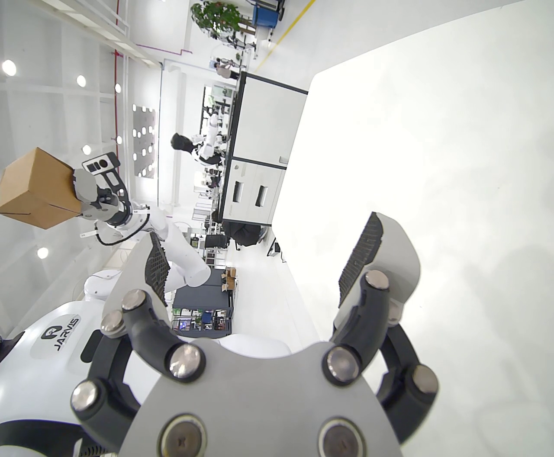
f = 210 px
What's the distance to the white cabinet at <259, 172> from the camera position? around 1.07 m
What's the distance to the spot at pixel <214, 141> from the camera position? around 2.00 m
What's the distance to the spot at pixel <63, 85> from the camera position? around 4.11 m
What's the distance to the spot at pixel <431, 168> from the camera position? around 0.26 m
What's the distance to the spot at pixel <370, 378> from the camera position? around 0.30 m
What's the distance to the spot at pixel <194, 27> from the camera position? around 5.60 m
